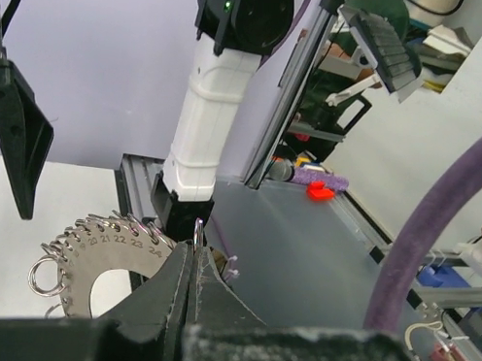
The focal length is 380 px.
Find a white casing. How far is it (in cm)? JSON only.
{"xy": [221, 78], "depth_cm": 39.9}
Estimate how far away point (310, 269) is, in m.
0.715
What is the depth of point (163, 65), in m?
0.707
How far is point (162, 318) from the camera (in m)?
0.078
